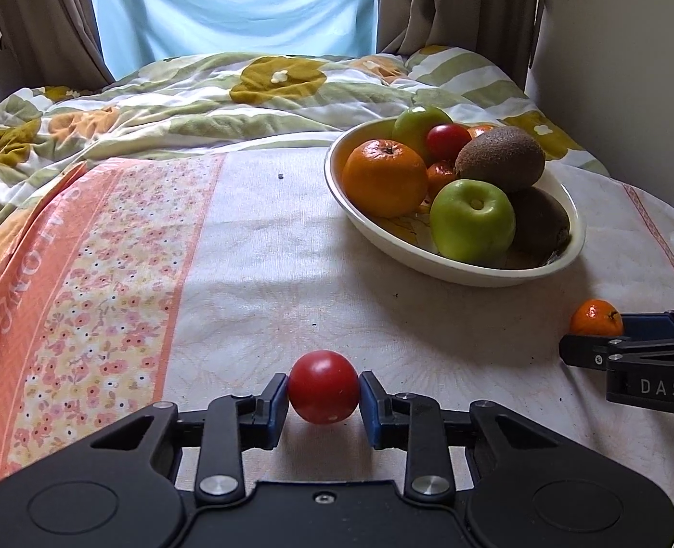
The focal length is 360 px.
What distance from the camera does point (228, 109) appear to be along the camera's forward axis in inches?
30.47

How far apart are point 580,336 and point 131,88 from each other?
1327mm

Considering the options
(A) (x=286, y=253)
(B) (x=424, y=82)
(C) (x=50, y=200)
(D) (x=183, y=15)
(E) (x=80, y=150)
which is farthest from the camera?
(D) (x=183, y=15)

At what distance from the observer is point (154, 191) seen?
0.282 m

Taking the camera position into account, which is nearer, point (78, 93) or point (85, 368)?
point (85, 368)

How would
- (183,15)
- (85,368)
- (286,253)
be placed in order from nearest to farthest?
(85,368) → (286,253) → (183,15)

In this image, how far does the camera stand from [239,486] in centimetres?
5.9

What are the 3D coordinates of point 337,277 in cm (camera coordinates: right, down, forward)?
(0.0, 0.2, 22.0)

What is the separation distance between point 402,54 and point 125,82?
1.023 m

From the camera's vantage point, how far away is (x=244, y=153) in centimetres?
32.0

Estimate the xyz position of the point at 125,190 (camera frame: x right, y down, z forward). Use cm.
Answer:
(-19.4, -8.1, 28.5)

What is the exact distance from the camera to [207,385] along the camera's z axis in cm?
17.0

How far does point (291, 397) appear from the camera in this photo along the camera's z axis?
0.138 m

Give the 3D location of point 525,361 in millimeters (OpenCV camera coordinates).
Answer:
(109, 48, 182)

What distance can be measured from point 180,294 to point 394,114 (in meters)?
0.682

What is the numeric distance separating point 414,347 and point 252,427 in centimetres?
11.3

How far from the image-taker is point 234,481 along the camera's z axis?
60 millimetres

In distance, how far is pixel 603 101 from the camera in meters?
0.776

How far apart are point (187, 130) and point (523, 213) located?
719mm

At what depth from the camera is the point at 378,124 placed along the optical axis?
0.294m

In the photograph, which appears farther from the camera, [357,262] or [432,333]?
[357,262]

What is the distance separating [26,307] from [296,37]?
1415 millimetres

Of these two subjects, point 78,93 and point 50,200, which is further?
point 78,93
